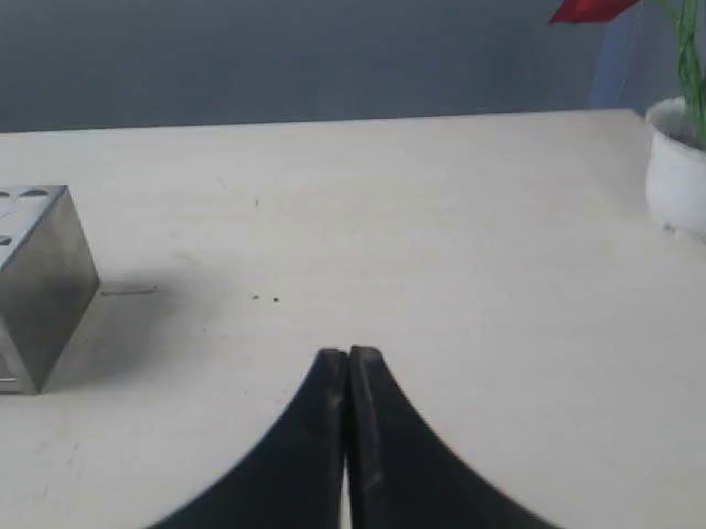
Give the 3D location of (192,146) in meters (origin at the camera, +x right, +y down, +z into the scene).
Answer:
(-0.181, -0.108, 0.620)

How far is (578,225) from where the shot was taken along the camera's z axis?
48.3cm

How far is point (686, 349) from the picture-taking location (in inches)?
14.29

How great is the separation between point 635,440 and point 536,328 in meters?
0.093

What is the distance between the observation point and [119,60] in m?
0.890

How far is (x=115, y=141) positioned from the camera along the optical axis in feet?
2.073

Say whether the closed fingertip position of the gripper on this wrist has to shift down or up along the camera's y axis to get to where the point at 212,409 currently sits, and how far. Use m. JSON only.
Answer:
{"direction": "down", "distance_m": 0.070}

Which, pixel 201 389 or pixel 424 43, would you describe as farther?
pixel 424 43

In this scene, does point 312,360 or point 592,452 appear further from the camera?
point 312,360

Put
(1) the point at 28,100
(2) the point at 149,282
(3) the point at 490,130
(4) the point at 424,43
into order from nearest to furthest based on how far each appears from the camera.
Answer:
(2) the point at 149,282, (3) the point at 490,130, (4) the point at 424,43, (1) the point at 28,100

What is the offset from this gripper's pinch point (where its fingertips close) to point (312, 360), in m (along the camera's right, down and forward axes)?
(-0.025, 0.047, 0.239)

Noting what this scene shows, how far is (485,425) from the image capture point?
31.8cm

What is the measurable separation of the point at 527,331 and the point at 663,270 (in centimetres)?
13.8

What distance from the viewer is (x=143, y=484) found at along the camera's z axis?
29.2cm

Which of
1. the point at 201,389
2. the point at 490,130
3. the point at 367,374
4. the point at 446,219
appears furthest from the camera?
the point at 490,130

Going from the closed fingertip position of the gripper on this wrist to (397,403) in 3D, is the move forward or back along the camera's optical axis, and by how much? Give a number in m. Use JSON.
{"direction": "back", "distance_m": 0.029}

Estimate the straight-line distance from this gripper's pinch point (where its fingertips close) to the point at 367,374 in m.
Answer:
0.020

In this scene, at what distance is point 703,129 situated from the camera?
0.459 meters

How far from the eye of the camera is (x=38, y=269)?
344 mm

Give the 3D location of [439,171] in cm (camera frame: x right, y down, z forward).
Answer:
(9.2, -7.3, 56.6)

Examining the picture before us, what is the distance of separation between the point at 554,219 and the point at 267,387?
0.299m

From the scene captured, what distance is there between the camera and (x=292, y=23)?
85.0 centimetres

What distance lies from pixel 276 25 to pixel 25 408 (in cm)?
68.4

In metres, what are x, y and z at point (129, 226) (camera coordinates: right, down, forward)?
(-0.199, -0.013, 0.490)

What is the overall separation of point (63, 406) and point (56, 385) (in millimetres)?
19

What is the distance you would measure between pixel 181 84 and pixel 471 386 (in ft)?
2.491

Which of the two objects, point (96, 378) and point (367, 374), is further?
point (96, 378)
